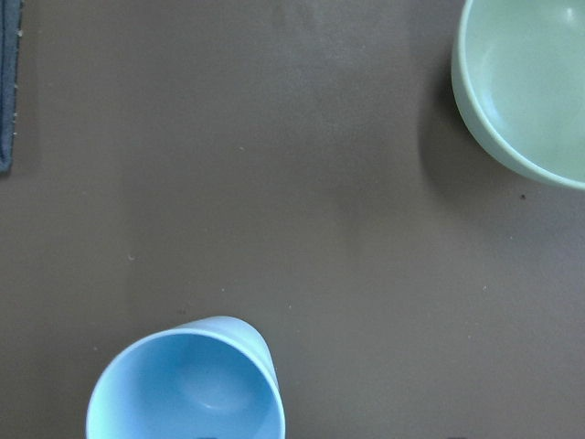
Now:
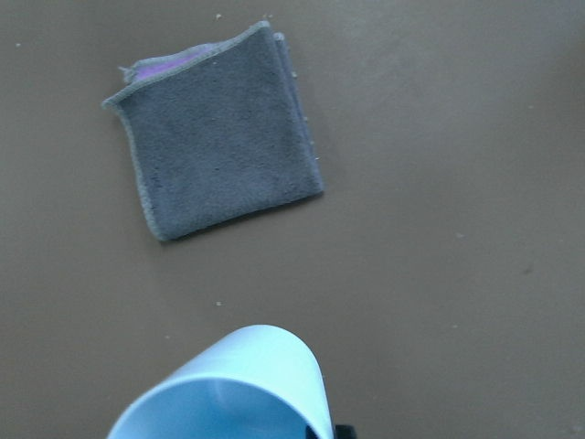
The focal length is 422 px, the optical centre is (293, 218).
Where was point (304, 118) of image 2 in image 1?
[14, 84]
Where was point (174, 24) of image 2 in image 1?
out of view
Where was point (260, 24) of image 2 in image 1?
out of view
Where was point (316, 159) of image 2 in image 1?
[12, 133]
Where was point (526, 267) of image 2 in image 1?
[182, 307]
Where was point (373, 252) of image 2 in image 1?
[40, 251]
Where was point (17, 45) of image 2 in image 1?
out of view
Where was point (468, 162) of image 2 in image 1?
[164, 185]
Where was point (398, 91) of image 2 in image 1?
[121, 88]
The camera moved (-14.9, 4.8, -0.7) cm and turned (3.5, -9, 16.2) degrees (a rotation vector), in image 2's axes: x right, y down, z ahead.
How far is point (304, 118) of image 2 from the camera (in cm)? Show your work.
Match in image 1: (14, 84)
Lens distortion: small
Corrected for the turn = (14, 84) rotated by (-3.5, 9, -16.2) degrees = (83, 188)
Shift in x = 83 − 304 = -221 px
Pixels from centre = 83 − 293 = -210 px
Depth = (focal length × move right − pixels from centre × move ahead) / shift = (422 × (-14.9) − (-210) × (-0.7)) / (-221) = (-6287.8 − 147) / (-221) = -6434.8 / (-221) = 29.1 cm
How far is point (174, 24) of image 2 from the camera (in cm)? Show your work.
Match in image 1: out of view, so can't triangulate
Estimated depth ≈ 31.7 cm
